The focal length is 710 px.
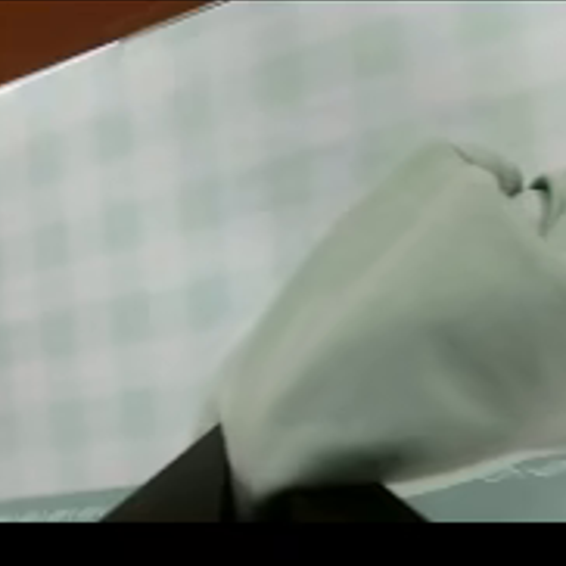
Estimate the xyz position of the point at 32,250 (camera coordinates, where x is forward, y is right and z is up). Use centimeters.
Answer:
(66.1, -23.5, 3.1)

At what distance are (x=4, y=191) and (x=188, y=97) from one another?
0.211 m

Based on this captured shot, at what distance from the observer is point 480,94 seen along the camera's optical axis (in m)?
0.514

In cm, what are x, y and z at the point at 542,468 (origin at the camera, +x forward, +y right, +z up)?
(48.4, 17.4, -12.4)

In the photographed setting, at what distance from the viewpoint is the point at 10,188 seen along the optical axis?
67.2 centimetres

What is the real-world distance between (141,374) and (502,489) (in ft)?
0.991

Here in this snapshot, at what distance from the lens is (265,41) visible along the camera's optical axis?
1.901ft

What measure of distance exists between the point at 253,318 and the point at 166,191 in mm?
136

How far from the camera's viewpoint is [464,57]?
518 mm

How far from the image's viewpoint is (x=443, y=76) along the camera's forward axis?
0.524 m

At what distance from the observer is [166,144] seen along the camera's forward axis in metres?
0.610

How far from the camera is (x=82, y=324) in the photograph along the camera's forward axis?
0.635m

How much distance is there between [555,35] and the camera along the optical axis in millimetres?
496

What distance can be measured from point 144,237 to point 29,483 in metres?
0.254

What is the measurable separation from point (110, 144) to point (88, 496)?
1.027 ft

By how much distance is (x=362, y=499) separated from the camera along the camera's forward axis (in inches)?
5.53

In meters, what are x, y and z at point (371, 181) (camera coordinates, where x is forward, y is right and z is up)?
(0.543, 0.067, 0.076)

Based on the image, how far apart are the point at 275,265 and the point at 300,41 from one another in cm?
17.8
